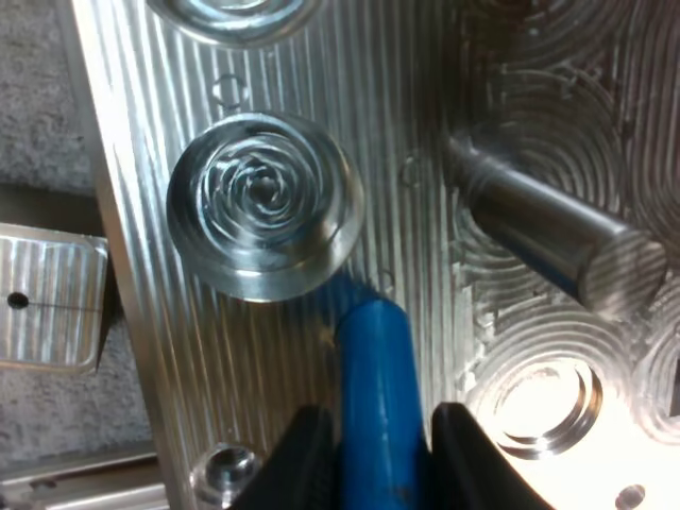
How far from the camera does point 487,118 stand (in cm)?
13.8

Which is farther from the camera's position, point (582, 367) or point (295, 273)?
point (582, 367)

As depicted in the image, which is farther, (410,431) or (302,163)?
(302,163)

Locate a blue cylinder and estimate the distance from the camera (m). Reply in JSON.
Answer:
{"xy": [376, 394], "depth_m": 0.113}

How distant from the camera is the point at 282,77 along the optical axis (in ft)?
0.415

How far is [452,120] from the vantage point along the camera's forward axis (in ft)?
0.449

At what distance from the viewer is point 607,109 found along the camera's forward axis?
14.4 centimetres

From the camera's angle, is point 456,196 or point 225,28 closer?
point 225,28

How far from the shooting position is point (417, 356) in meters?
0.157

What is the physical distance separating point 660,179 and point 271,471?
117mm

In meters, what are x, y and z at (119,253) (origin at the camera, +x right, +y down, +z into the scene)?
(-0.047, -0.002, 0.133)

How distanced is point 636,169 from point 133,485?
0.165m

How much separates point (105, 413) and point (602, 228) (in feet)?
0.540

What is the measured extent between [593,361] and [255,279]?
9.1 cm

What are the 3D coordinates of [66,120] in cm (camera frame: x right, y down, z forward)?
(-7.5, -3.9, 17.4)

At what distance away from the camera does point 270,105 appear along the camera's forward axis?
0.421 feet

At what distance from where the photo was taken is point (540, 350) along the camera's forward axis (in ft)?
0.539

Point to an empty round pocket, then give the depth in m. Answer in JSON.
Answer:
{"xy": [264, 208], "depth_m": 0.141}

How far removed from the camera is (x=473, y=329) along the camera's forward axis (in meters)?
0.158
